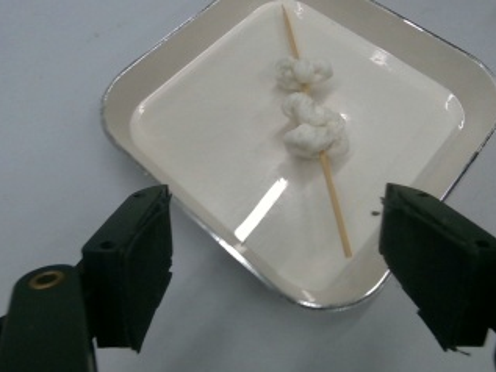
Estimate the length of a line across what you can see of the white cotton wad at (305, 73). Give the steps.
Actual size ≈ 2.9 cm
Endpoints: (277, 73), (332, 73)
Apparent size = 332 - 277 = 55 px
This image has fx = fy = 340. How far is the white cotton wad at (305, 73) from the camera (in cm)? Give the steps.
Depth = focal length * actual size / apparent size = 340 * 2.9 / 55 = 17.9 cm
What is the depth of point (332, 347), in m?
0.134
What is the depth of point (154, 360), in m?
0.134
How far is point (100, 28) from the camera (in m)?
0.203
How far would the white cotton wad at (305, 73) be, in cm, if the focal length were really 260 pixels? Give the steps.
Depth = focal length * actual size / apparent size = 260 * 2.9 / 55 = 13.7 cm
